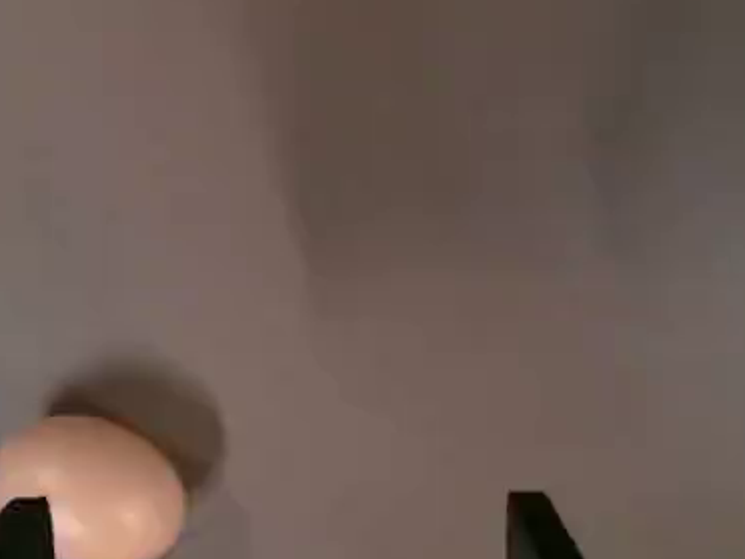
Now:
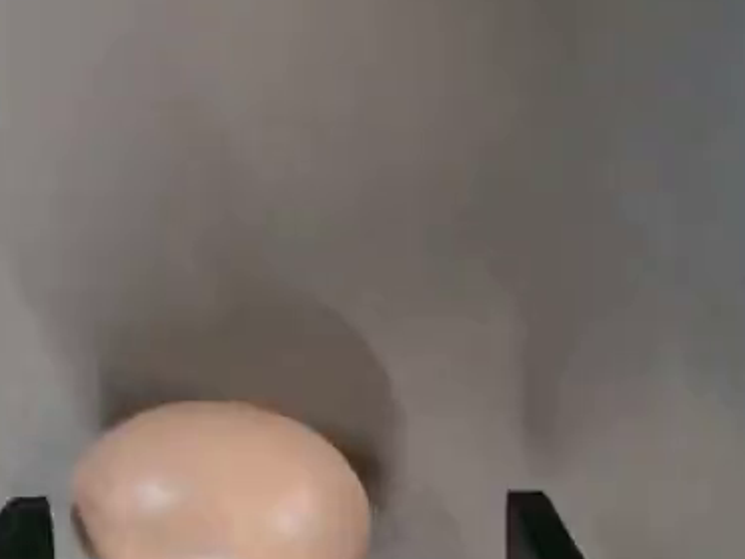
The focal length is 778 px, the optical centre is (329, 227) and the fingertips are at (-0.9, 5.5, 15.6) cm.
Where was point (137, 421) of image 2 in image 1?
[31, 428]
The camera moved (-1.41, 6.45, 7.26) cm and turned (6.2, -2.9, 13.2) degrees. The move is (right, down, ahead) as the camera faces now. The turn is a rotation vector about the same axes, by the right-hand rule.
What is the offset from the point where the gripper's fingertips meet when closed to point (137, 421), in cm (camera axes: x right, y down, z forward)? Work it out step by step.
In image 1: (31, 428)
Lens distortion: small
Corrected for the turn = (31, 428) rotated by (-6.2, 2.9, -13.2) degrees = (129, 577)
Parallax in y = 577 - 421 = 156 px
Pixels from centre = 577 - 227 = 350 px
Depth = (focal length × move down - pixels from centre × move ahead) / parallax = (778 × 6.45 - 350 × 7.26) / 156 = (5018.1 - 2541) / 156 = 2477.1 / 156 = 15.9 cm
Right of the camera = (x - centre x) × depth / focal length = (137 - 329) × 15.9 / 778 = -3.9 cm
Down from the camera = (y - centre y) × depth / focal length = (421 - 227) × 15.9 / 778 = 4.0 cm
Offset = (right, down, depth) - fingertips = (-3.9, 4.0, 15.9) - (-0.9, 5.5, 15.6) = (-3.0, -1.5, 0.3) cm
If I closed now, would that point be between the fingertips? maybe
